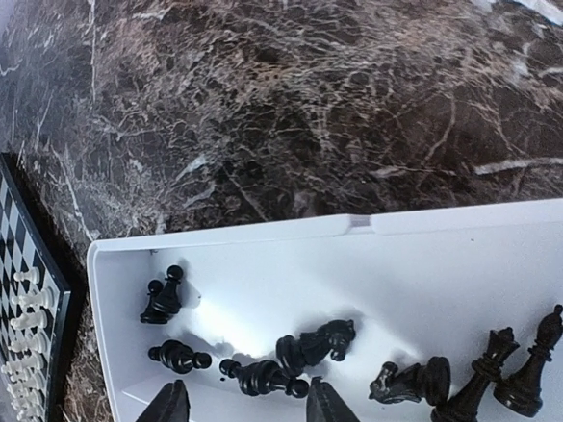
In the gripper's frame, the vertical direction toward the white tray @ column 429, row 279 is up.
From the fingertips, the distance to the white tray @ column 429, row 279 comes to 0.074 meters.
